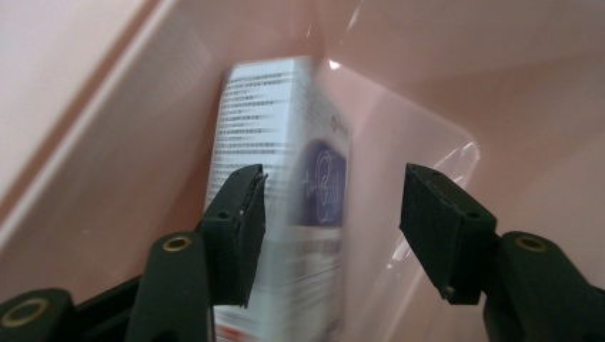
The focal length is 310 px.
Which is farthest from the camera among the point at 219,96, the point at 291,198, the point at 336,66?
the point at 336,66

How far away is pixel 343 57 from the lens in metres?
0.212

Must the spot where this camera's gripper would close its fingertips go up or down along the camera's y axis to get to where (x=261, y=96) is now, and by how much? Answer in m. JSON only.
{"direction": "up", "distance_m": 0.040}

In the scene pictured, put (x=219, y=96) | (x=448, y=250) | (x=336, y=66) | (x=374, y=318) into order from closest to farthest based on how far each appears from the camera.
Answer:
1. (x=448, y=250)
2. (x=219, y=96)
3. (x=374, y=318)
4. (x=336, y=66)

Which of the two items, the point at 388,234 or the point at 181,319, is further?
the point at 388,234

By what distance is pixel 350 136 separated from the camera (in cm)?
20.5

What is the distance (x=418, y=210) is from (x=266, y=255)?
4.9cm

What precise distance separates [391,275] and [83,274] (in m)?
0.168

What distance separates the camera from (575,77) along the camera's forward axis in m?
0.135

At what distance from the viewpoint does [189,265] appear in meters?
0.061

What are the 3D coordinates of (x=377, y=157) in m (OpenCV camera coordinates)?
(0.050, -0.009, 0.210)

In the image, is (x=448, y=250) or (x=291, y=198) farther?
(x=291, y=198)

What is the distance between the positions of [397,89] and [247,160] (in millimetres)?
133

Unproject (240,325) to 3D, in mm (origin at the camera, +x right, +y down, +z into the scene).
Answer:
(-20, 49, 97)

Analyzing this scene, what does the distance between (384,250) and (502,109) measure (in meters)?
0.109

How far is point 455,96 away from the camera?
0.618 ft

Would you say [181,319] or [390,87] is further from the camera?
[390,87]

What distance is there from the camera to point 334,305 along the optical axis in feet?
0.568

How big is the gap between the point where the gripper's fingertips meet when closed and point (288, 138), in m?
0.030

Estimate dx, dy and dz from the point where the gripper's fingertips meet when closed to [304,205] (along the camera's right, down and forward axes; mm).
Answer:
(-9, 8, 23)

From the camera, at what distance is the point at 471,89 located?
0.578 feet

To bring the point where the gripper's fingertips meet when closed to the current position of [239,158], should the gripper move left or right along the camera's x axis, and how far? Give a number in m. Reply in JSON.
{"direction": "left", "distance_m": 0.035}

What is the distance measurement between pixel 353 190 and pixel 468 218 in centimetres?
13.8

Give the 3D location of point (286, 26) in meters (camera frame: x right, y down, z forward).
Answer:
(-0.009, -0.080, 0.170)

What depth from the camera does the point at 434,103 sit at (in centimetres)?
20.4

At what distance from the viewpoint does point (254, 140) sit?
0.131 meters

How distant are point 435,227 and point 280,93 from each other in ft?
0.260
